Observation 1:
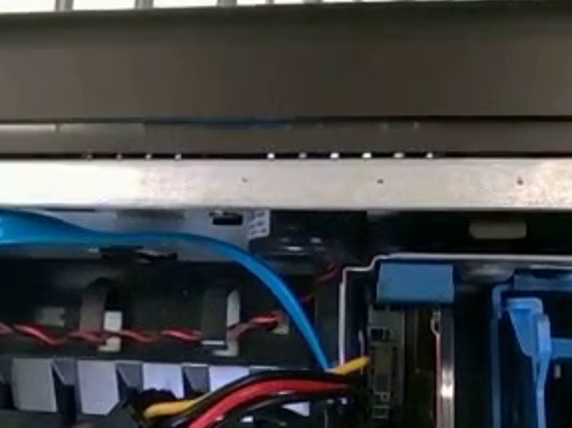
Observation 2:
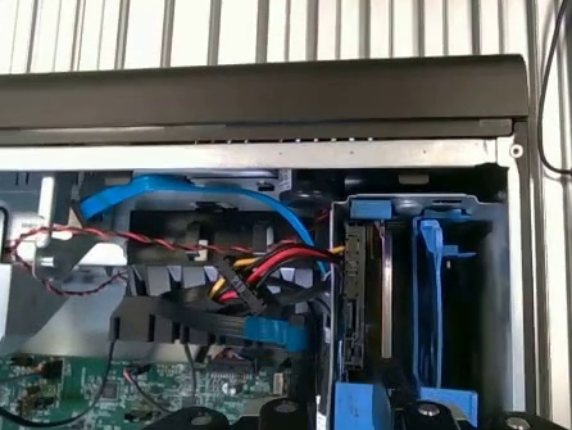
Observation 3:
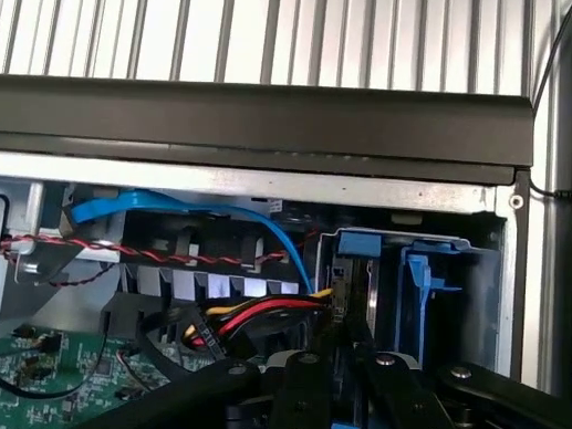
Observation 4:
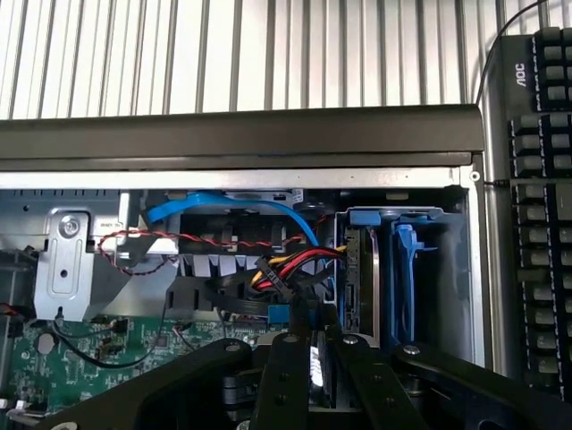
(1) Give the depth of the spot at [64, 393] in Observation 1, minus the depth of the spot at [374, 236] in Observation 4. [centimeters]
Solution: 4 cm
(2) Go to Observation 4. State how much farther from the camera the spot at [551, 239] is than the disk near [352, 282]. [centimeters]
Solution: 11 cm
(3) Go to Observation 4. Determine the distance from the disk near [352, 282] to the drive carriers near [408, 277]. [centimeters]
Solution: 5 cm
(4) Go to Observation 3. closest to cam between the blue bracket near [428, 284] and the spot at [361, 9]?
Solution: the blue bracket near [428, 284]
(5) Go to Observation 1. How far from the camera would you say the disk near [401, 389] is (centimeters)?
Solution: 17 cm
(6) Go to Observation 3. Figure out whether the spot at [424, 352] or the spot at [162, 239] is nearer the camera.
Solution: the spot at [424, 352]
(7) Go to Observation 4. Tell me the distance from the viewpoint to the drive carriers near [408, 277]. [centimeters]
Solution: 22 cm
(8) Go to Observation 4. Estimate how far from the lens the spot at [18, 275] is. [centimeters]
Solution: 36 cm
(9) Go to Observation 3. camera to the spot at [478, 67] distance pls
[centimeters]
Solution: 34 cm
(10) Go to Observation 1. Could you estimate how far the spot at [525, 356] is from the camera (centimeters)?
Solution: 19 cm
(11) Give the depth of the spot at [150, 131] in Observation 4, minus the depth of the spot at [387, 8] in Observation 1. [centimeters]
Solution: 4 cm
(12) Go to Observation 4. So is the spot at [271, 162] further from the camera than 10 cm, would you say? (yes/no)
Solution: yes
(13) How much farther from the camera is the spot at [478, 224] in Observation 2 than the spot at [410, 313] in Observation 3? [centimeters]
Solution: 3 cm
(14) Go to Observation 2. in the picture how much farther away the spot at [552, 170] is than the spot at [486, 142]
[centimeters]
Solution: 15 cm
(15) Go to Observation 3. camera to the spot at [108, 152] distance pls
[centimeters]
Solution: 18 cm
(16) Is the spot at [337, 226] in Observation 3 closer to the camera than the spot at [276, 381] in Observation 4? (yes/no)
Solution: no
